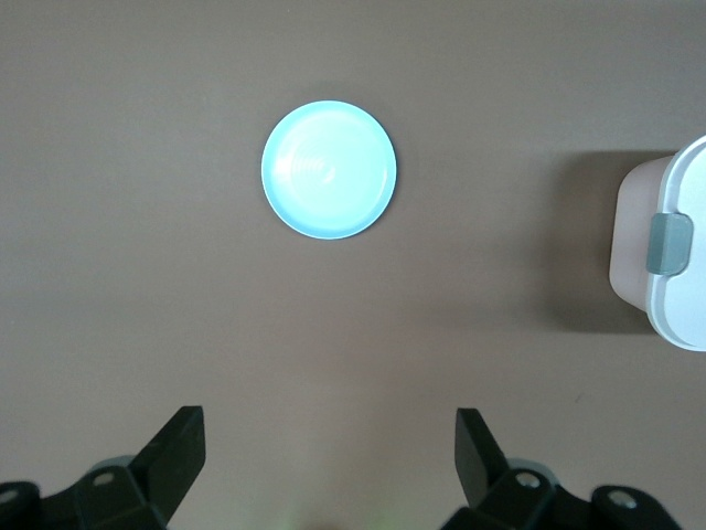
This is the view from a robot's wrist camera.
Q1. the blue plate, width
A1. ~18.5cm

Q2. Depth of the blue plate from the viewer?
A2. ~59.5cm

